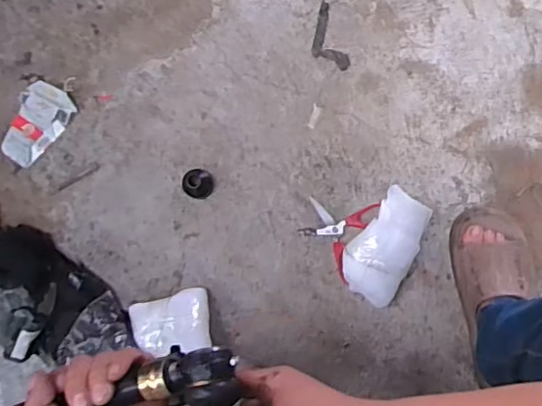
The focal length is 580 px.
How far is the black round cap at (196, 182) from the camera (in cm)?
87.3
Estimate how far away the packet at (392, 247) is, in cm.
83.8
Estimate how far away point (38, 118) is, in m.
0.866
